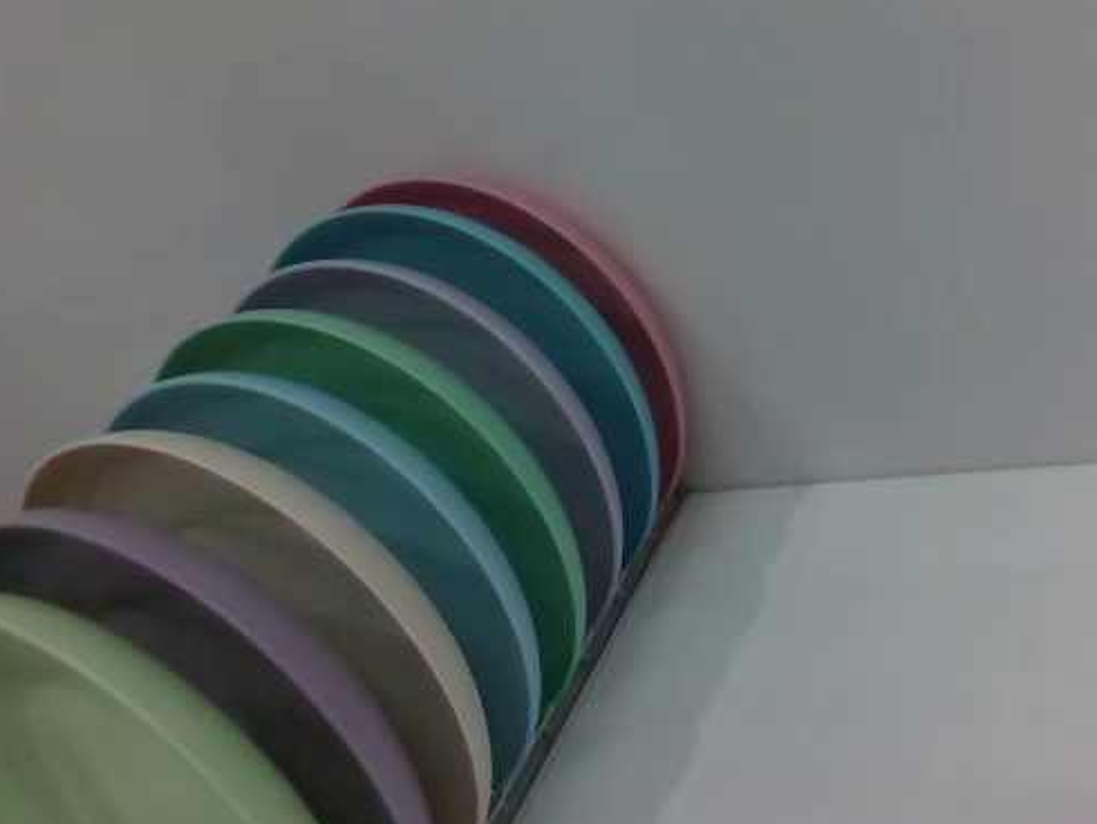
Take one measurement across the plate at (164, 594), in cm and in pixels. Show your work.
Actual span: about 14.6 cm
Opposite edges: (5, 524), (424, 799)
Span in the image = sqrt((424 - 5)^2 + (799 - 524)^2) = 501 px
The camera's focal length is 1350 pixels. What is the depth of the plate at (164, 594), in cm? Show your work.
Depth = focal length * actual span / span in the image = 1350 * 14.6 / 501 = 39.3 cm
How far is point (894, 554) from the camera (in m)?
0.52
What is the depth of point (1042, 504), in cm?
50.1
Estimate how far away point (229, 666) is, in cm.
38.5
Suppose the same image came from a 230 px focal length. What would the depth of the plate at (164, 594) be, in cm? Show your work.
Depth = focal length * actual span / span in the image = 230 * 14.6 / 501 = 6.7 cm
